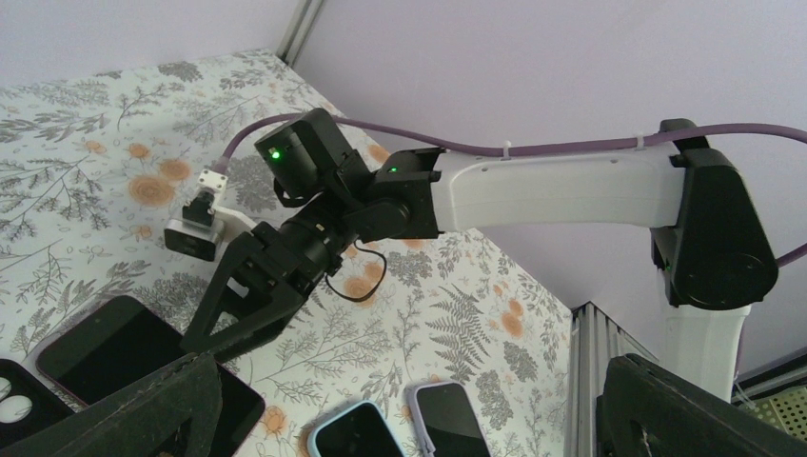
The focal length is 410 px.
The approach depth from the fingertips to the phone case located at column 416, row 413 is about 8.6 in.
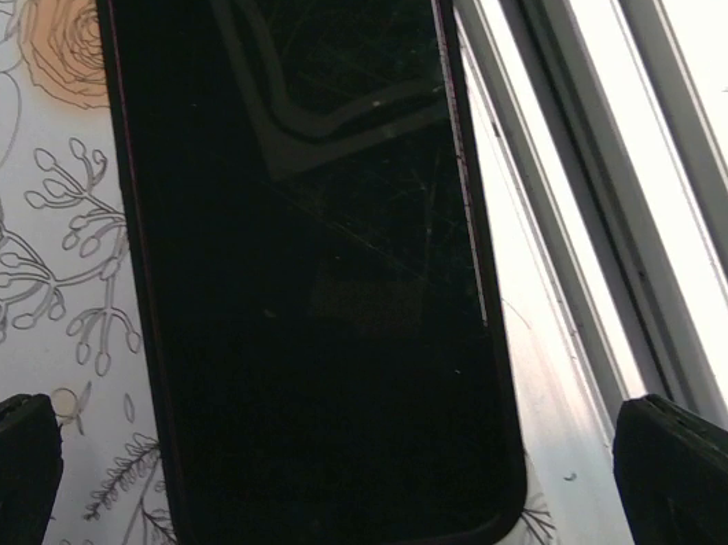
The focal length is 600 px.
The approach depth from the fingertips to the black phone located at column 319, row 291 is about 1.4 in.
